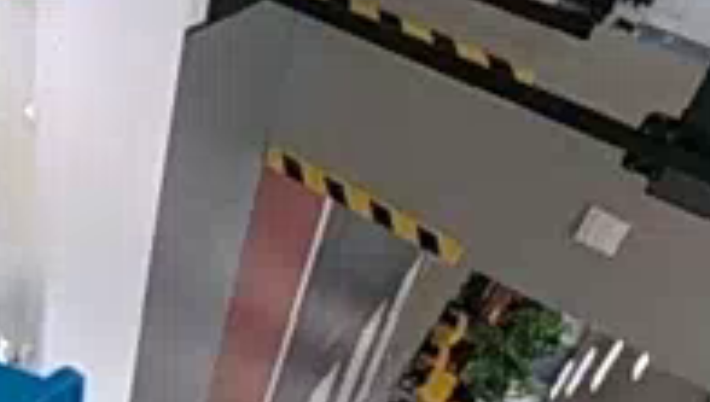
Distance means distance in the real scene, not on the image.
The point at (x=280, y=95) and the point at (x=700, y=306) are 149 centimeters apart.
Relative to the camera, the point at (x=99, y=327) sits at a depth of 70 centimeters.
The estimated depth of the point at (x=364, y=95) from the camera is 266 centimeters.
